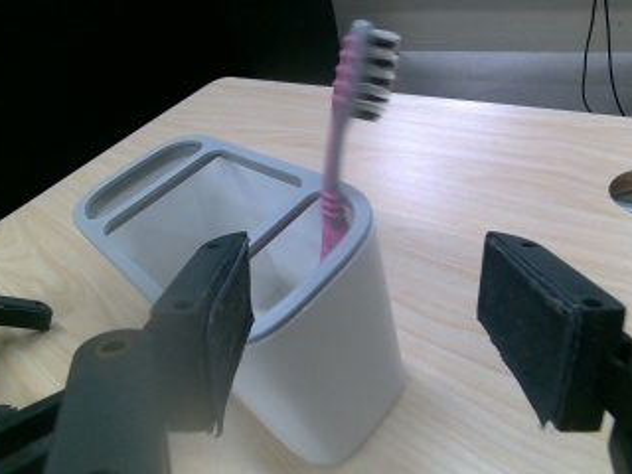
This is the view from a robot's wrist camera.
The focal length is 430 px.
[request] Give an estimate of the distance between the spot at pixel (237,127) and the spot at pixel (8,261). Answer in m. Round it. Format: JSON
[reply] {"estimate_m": 0.26}
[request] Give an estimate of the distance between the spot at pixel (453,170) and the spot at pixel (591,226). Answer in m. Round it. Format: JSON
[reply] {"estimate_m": 0.11}
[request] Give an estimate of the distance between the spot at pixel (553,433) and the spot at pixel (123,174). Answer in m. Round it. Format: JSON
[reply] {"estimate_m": 0.24}
